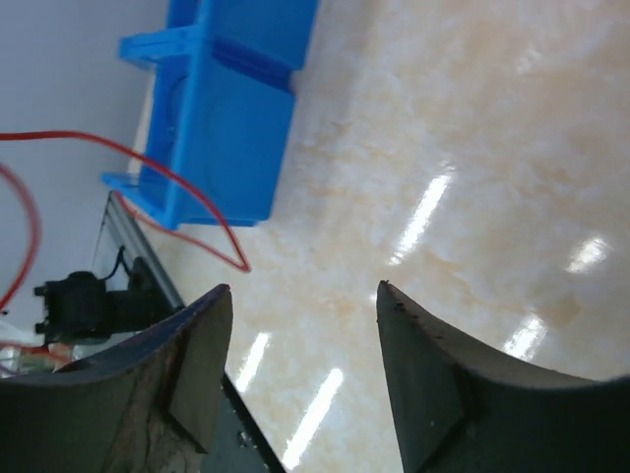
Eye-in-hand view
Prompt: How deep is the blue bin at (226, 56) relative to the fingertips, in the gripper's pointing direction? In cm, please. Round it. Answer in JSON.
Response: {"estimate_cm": 25}

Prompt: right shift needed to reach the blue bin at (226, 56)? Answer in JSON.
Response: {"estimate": false}

